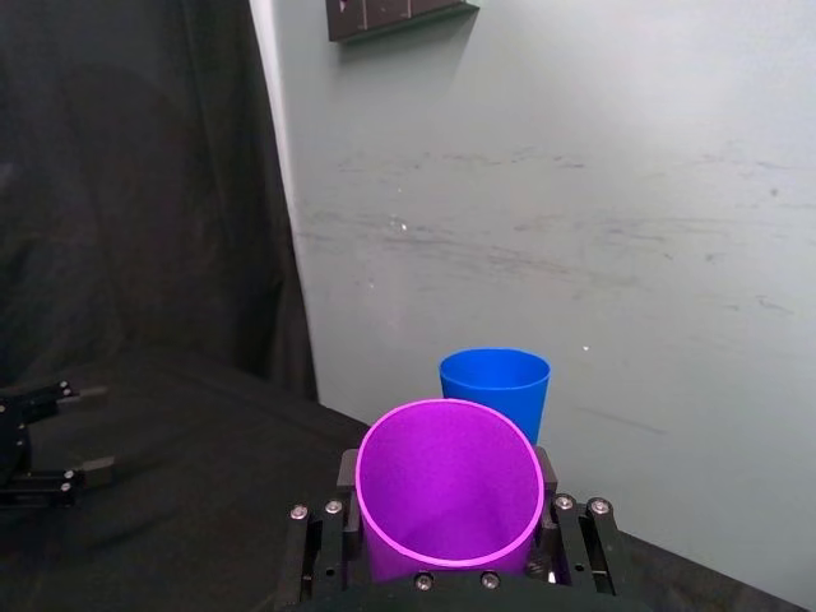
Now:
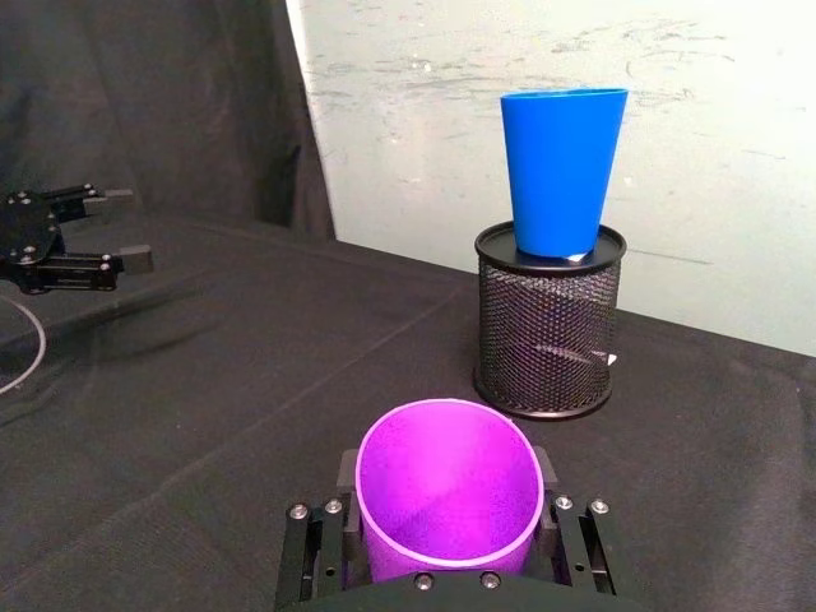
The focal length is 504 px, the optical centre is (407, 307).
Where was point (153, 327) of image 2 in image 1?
[113, 509]
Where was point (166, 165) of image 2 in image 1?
[151, 304]
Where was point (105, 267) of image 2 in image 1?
[66, 487]
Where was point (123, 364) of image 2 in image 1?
[75, 562]
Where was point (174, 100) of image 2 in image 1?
[165, 245]
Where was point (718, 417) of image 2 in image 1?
out of view
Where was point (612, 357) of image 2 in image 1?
[557, 577]
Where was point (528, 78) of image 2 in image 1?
[494, 248]
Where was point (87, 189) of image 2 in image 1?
[62, 388]
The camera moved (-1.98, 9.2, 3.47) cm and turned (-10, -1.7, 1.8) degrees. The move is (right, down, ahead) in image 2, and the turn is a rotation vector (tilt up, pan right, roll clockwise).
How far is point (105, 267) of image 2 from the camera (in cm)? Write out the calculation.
Same point in image 1: (66, 487)
Lens distortion: small
With the camera's turn undone = (66, 487) rotated by (10, 1.7, -1.8) degrees = (106, 400)
Parallax in y = 400 - 267 = 133 px
Pixels from centre = 400 - 307 = 93 px
Depth = (focal length * move down - pixels from centre * move ahead) / parallax = (504 * 9.2 - 93 * 3.47) / 133 = (4636.8 - 322.71) / 133 = 4314.09 / 133 = 32.4 cm
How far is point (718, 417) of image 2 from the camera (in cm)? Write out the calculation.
Same point in image 1: out of view, so can't triangulate
Depth by eye ~ 29.0 cm
